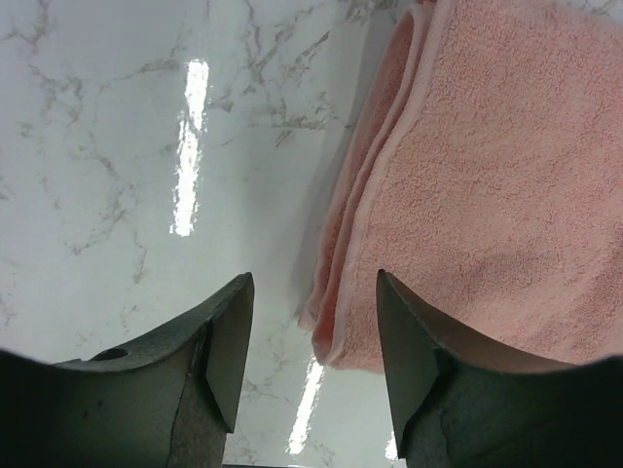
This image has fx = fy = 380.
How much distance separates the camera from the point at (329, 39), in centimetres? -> Approx. 16.5 cm.
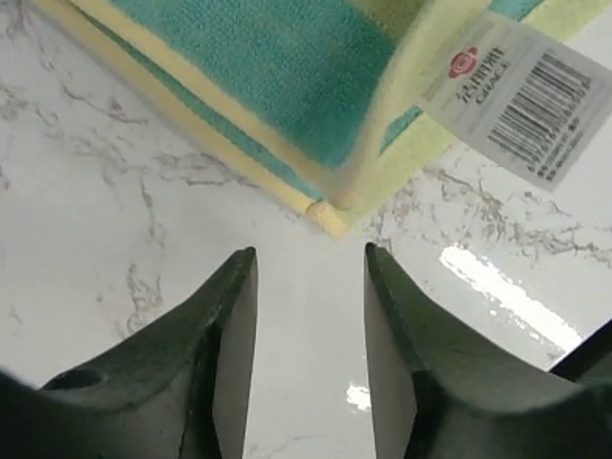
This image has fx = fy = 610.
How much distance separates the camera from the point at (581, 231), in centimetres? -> Approx. 22.1 cm.
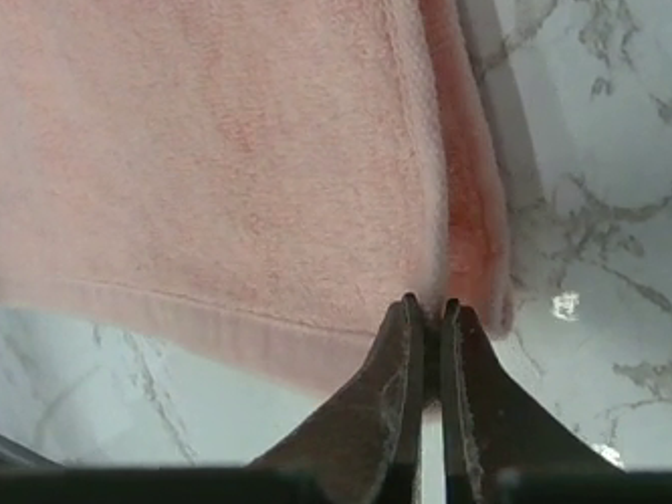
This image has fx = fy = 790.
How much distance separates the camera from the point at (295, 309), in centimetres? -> Approx. 20.9 cm.
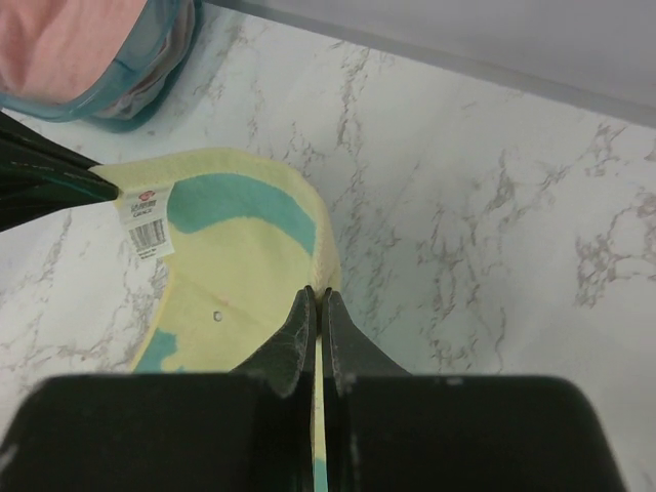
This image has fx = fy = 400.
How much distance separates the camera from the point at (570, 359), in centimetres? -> Approx. 26.1 cm.
